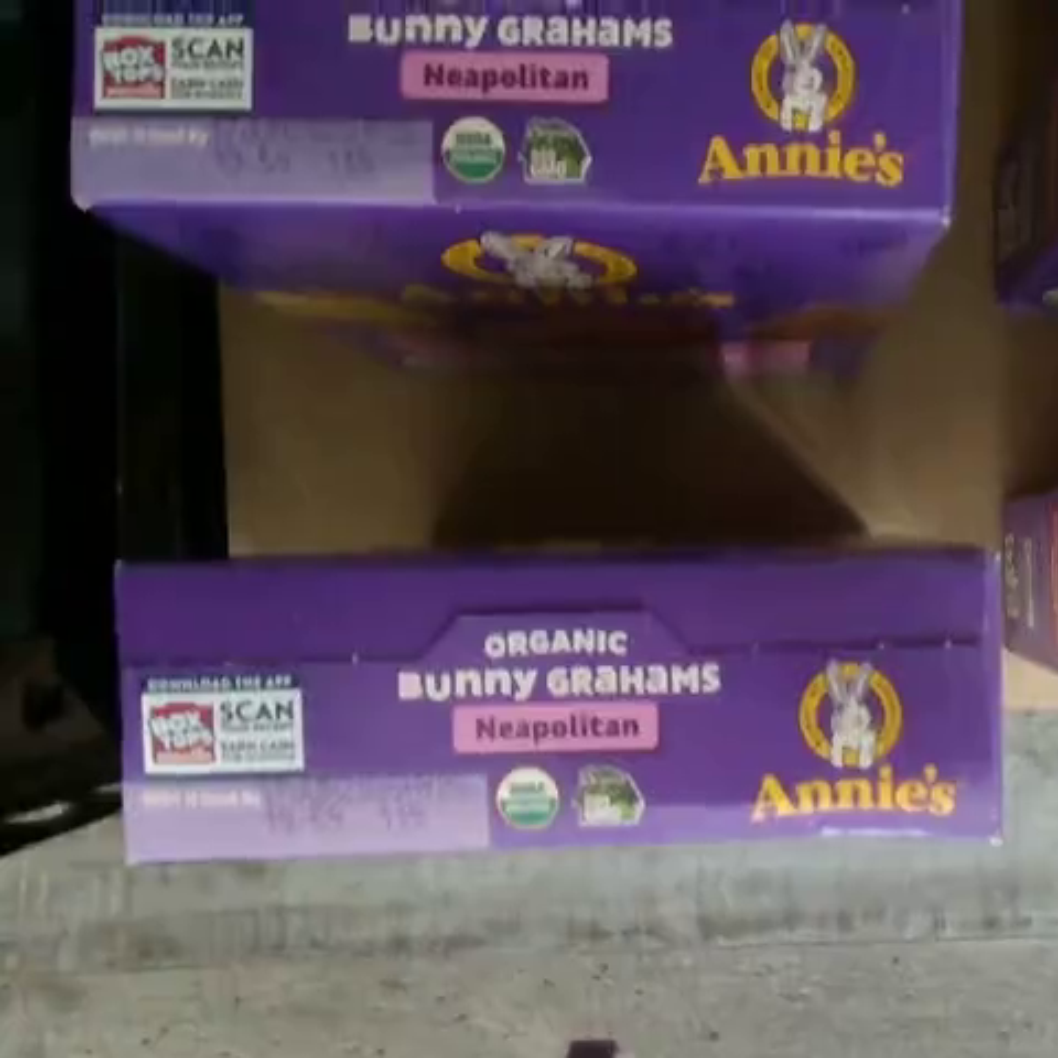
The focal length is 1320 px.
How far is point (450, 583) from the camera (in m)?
0.203
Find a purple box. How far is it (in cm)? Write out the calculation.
Position in the image: (349, 706)
Edges: (124, 712), (999, 694)
Apparent size = sqrt((999 - 124)**2 + (712 - 694)**2) = 875 px
Real size ~ 13.4 cm
Depth = focal length * real size / apparent size = 1320 * 13.4 / 875 = 20.2 cm
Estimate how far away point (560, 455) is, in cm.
40.5
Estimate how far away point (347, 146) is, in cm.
20.5
